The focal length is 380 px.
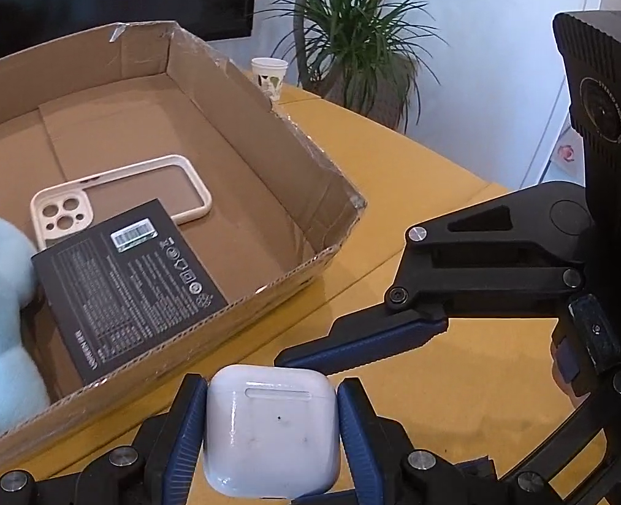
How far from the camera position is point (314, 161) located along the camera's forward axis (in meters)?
0.296

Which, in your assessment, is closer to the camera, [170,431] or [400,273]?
[170,431]

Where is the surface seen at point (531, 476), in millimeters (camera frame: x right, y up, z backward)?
(53, -49, -66)

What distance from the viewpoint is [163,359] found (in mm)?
188

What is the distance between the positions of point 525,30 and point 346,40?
2.771 feet

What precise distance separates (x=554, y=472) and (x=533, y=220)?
8.4 cm

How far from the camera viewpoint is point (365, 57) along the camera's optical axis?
1280mm

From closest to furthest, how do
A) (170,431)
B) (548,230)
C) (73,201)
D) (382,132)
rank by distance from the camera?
1. (170,431)
2. (548,230)
3. (73,201)
4. (382,132)

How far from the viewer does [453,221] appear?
0.450ft

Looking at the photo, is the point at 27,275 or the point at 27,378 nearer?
the point at 27,378

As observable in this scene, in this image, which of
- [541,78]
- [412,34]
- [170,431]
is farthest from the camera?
[412,34]

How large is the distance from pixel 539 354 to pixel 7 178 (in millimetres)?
534

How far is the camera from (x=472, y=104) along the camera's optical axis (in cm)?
156.4

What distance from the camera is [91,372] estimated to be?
0.576 feet

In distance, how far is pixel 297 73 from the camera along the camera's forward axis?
1.592 meters

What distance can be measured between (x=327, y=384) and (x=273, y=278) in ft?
0.637

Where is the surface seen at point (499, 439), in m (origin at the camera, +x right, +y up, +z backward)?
(0.149, -0.136, -0.238)

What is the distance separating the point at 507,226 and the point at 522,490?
3.74 inches

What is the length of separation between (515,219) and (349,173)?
0.392 metres

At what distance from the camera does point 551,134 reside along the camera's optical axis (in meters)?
1.443

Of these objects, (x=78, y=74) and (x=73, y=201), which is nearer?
(x=73, y=201)

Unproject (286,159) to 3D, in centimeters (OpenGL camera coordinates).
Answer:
(-2.0, 8.0, -32.2)

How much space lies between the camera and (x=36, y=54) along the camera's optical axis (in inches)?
11.04
